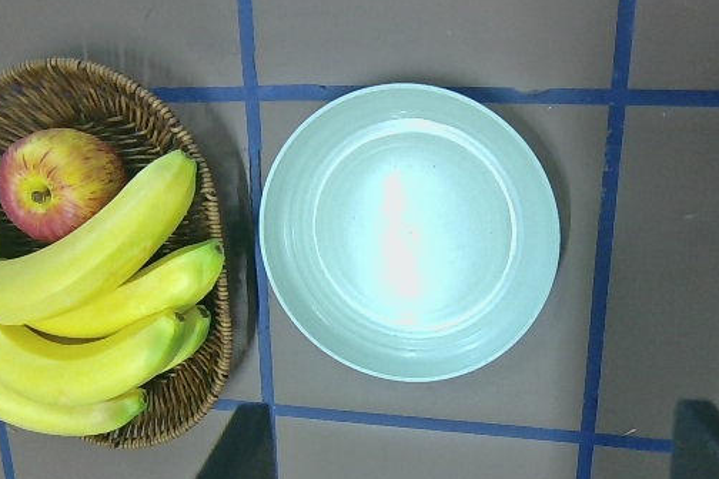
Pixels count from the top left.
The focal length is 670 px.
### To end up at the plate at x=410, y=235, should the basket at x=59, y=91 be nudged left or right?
right

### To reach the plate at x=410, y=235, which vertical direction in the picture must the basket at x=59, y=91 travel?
down

